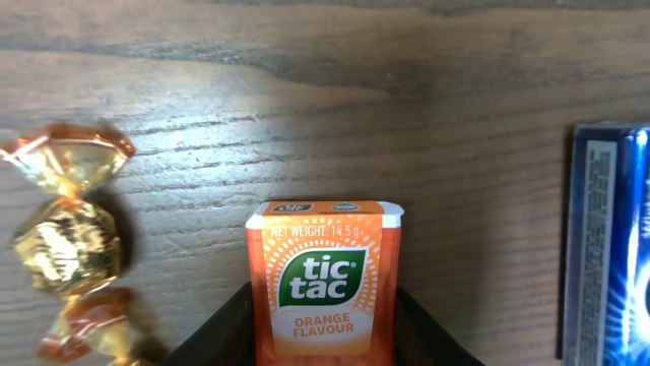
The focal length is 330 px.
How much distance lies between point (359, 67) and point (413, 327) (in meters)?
0.07

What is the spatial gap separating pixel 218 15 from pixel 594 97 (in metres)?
0.11

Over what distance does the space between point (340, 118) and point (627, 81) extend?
3.38 inches

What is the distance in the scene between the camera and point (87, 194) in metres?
0.09

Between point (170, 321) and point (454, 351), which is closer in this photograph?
point (454, 351)

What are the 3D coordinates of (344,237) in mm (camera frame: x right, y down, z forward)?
(6, 13, 79)

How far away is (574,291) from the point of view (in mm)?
94

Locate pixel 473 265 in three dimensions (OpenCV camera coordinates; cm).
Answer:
(4.9, 2.6, 10.3)

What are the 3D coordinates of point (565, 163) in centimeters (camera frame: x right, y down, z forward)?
(7.5, -0.6, 9.9)

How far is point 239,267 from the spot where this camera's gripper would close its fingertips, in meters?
0.03

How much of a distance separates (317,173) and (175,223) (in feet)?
0.14

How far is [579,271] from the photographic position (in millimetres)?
91

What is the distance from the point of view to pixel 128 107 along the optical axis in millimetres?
89

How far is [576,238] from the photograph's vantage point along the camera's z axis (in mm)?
92

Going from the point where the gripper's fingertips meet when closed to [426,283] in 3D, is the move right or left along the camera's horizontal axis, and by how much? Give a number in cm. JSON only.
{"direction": "right", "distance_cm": 3.3}

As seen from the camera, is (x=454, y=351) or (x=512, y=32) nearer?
(x=454, y=351)

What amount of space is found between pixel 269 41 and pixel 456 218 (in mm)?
75

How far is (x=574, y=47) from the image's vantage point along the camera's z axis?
9.4 cm

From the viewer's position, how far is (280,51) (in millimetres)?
90

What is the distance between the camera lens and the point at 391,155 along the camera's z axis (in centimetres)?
9.6

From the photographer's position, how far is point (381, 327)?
0.270 ft

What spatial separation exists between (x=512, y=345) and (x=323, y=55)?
0.360ft

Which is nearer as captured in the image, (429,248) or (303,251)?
(303,251)

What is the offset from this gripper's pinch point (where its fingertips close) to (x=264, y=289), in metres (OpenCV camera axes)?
(-0.013, -0.010, -0.016)
